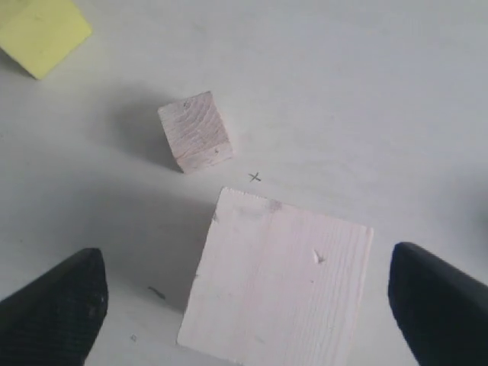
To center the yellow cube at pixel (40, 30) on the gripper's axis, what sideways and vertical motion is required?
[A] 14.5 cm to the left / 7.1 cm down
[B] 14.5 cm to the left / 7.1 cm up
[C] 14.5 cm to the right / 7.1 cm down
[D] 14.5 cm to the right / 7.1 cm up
B
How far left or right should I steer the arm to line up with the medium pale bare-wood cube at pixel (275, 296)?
1.5 cm to the right
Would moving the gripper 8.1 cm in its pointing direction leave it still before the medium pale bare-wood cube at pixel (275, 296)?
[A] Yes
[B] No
B
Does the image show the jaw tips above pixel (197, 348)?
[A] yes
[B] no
A
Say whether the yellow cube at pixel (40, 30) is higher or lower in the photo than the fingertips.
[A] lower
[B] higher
B
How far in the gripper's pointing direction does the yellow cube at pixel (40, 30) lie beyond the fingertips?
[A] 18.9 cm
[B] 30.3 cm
A
